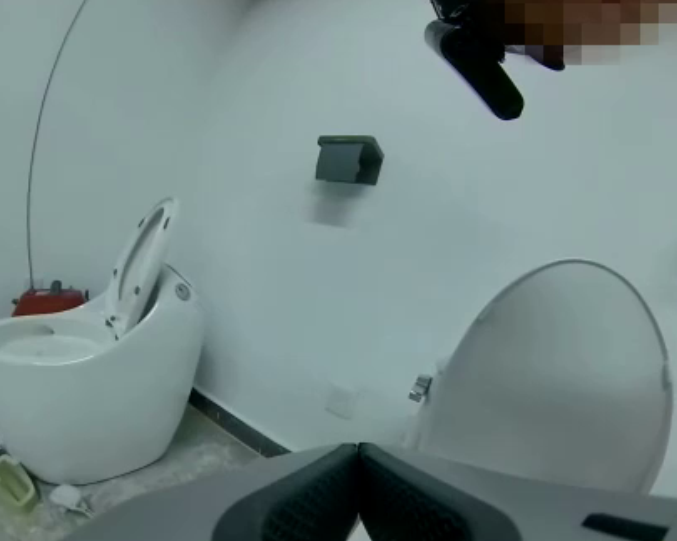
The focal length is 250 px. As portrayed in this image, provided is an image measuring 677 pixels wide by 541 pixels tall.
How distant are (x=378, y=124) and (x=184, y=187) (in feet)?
3.298

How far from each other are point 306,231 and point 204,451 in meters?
0.895

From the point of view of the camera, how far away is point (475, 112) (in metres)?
0.696

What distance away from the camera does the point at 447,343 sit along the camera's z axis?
0.628 metres

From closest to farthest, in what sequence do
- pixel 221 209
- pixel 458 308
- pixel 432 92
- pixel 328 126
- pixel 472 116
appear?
pixel 458 308 → pixel 472 116 → pixel 432 92 → pixel 328 126 → pixel 221 209

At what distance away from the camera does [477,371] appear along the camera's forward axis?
30.0 cm

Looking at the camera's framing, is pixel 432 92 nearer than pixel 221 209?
Yes

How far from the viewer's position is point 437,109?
0.749 meters

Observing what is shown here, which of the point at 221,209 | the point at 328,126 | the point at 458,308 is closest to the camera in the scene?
the point at 458,308

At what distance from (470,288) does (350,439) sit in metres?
0.597

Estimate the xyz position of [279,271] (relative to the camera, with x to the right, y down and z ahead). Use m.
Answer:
(-0.205, 0.000, 0.884)

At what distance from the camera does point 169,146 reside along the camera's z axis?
1.244 meters

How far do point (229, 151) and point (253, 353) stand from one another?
0.907 m

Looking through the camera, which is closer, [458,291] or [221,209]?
[458,291]

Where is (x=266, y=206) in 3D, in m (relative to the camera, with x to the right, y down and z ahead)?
(-0.271, -0.248, 0.958)

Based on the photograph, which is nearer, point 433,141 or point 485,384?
point 485,384

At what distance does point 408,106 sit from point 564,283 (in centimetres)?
75.9

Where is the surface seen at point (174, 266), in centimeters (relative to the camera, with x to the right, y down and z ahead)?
(-81.3, -4.6, 116.3)

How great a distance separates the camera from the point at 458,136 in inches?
27.84

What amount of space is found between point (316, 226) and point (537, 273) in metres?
0.662

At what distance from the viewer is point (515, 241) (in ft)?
1.965

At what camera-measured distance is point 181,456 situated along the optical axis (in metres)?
0.665

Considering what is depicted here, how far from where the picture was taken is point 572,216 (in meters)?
0.542
